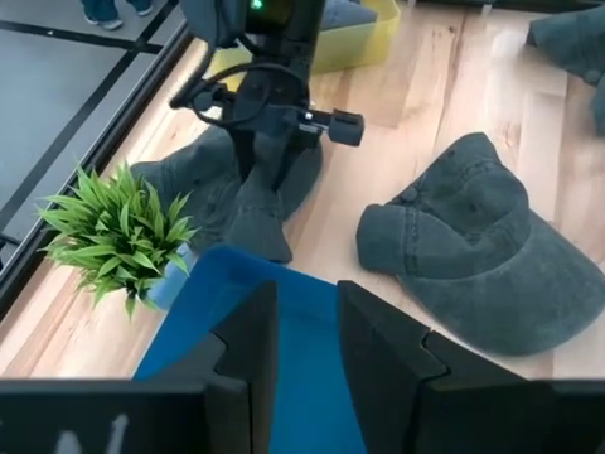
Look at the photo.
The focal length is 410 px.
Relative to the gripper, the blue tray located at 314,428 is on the right.
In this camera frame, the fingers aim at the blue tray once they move down.
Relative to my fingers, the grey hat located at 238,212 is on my left.
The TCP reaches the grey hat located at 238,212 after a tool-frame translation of 46 mm left, 75 mm down and 319 mm forward.
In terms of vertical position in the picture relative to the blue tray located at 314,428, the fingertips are further up.
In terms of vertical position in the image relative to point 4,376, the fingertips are further up.
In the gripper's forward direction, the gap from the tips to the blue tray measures 186 mm.
